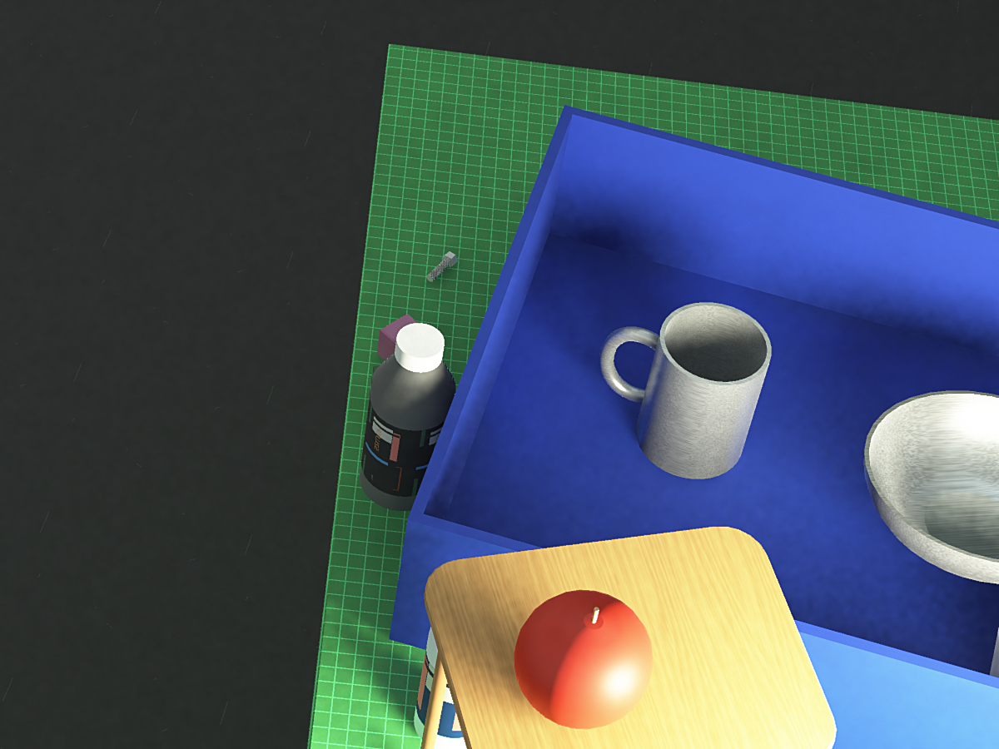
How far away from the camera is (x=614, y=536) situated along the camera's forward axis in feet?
5.253

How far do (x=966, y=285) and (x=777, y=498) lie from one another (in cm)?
22.0

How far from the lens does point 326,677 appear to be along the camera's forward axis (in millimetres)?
1500

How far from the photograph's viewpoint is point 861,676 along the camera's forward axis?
1.432 m

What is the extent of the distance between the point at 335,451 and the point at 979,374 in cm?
110.9

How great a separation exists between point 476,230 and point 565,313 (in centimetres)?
10.2

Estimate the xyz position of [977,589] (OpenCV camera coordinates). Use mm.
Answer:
(318, 143, 1610)

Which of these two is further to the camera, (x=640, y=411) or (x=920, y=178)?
(x=920, y=178)

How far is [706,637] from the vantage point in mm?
1308

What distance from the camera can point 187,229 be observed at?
115.06 inches

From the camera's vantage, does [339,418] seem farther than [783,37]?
No

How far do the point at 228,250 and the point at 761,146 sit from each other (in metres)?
1.149

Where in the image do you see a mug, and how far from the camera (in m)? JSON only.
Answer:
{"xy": [688, 404], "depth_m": 1.594}

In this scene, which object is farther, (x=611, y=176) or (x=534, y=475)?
(x=611, y=176)

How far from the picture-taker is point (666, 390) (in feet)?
5.249

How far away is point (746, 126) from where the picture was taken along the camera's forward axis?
74.91 inches

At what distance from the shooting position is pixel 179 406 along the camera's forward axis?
273.1cm

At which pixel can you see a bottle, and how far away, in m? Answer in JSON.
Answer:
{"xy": [405, 417], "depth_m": 1.529}

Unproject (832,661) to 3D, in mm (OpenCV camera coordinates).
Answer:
(197, 169, 1429)
